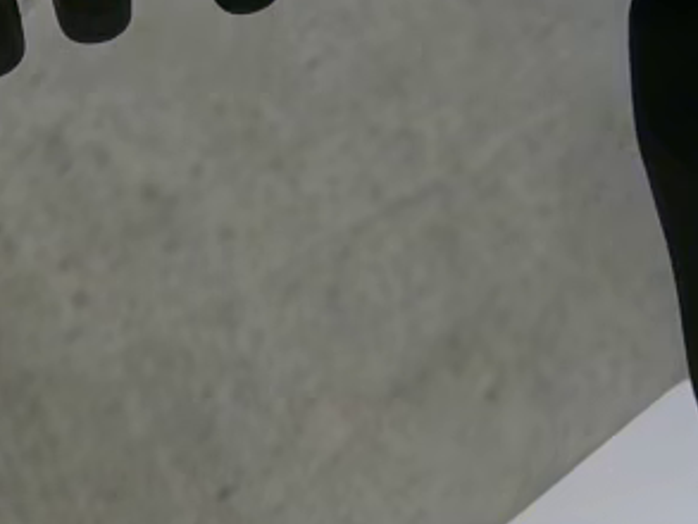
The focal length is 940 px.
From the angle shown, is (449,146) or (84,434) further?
(449,146)

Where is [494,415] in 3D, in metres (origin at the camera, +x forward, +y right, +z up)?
(0.869, 0.133, -0.143)

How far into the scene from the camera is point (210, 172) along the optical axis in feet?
2.544

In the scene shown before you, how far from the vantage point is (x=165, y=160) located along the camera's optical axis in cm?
75.8

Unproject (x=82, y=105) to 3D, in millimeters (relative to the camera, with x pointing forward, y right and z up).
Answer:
(734, -209, 121)

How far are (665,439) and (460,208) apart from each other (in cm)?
28.2

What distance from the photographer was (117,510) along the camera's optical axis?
692 millimetres

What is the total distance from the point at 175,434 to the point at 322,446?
13.1 cm

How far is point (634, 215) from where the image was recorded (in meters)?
0.988

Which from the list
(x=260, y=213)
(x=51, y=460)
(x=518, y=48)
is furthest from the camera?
(x=518, y=48)

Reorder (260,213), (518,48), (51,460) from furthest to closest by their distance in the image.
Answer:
(518,48), (260,213), (51,460)

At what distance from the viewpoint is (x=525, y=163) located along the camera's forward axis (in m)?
0.930

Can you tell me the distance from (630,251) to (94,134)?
0.548 metres

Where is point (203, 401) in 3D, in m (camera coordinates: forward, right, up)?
(0.740, -0.117, -0.112)

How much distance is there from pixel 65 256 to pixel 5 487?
0.592ft

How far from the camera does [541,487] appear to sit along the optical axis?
882 millimetres

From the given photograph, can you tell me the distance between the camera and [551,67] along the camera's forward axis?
96.3cm

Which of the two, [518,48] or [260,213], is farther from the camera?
[518,48]

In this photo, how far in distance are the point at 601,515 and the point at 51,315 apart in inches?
18.67

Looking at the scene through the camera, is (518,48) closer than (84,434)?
No

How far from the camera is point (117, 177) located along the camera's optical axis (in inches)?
29.06

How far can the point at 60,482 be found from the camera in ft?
2.218

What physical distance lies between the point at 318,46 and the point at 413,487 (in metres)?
0.395
